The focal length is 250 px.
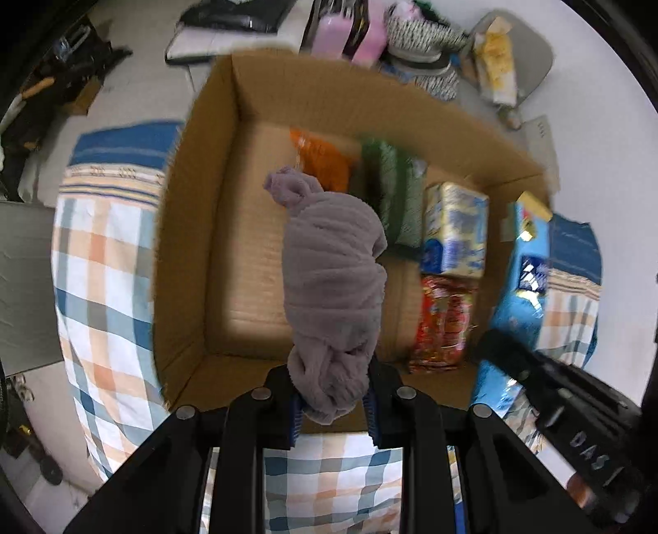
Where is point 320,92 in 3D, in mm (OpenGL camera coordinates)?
(-8, 148, -160)

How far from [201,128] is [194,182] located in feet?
0.122

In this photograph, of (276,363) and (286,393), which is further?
(276,363)

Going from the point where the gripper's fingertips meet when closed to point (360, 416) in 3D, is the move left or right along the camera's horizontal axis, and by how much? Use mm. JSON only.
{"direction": "right", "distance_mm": 21}

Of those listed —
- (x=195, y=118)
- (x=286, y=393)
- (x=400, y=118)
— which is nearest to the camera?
(x=286, y=393)

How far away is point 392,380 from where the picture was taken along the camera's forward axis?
8.6 cm

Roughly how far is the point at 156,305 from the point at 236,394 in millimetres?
88

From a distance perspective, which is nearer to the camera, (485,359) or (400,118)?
(485,359)

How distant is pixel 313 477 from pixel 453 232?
1.114 ft

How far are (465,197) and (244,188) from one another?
21.6 cm

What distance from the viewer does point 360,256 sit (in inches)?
3.60

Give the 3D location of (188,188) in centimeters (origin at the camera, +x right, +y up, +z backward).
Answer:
(-9.1, 5.8, -13.6)

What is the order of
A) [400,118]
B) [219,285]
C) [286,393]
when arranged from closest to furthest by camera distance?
[286,393]
[400,118]
[219,285]

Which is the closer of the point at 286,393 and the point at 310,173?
the point at 286,393

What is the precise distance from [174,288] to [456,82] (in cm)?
97.8

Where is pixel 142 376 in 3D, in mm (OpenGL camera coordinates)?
(-200, -104, -199)

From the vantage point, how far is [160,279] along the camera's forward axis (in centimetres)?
11.9

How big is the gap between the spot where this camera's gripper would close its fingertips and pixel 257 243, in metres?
0.132

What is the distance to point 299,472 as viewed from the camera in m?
0.251

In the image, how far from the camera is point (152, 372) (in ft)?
0.663

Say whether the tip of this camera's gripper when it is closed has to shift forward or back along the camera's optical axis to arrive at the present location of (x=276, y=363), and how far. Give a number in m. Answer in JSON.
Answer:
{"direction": "forward", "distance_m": 0.096}

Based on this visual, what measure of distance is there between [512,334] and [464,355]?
0.669ft

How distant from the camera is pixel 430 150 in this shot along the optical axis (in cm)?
22.6

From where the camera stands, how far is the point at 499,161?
20.4cm

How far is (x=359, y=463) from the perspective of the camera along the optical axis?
27.2 cm

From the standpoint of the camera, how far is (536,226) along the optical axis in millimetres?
106

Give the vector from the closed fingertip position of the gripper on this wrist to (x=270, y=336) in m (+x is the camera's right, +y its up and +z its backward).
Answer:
(-0.056, -0.019, -0.100)
